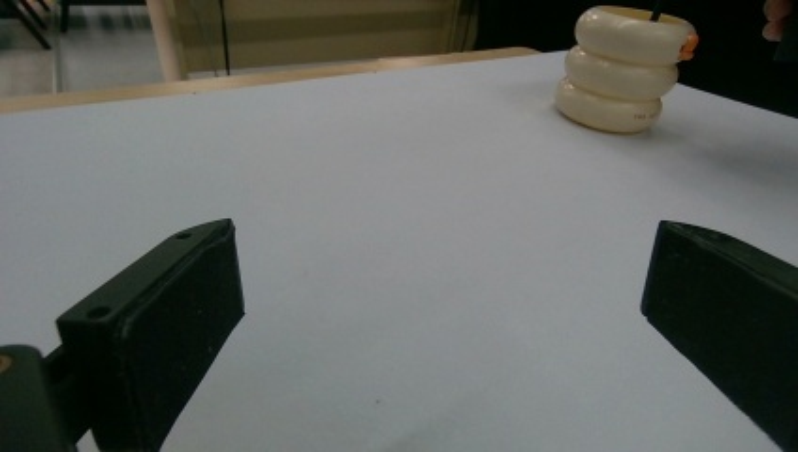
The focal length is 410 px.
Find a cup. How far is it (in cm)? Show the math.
Pixel: (627, 51)
Opposite edges: (569, 52), (672, 84)
Span in the image = √((672 − 569)² + (84 − 52)²) = 108 px
Actual span ≈ 9.6 cm
Distance from the camera = focal length × actual span ÷ span in the image = 410 × 9.6 ÷ 108 = 36.4 cm
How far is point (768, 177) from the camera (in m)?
0.351
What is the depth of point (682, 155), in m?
0.373
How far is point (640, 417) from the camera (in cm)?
16.2
